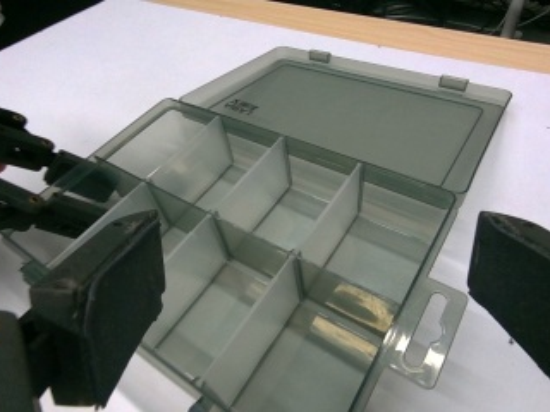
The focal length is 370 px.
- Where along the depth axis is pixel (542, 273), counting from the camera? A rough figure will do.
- 7cm
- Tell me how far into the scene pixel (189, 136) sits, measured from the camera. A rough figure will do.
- 27cm
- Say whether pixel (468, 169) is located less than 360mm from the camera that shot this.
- Yes
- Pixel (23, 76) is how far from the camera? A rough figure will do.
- 40cm
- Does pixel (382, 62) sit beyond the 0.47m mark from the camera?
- No
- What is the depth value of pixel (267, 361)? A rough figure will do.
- 17cm
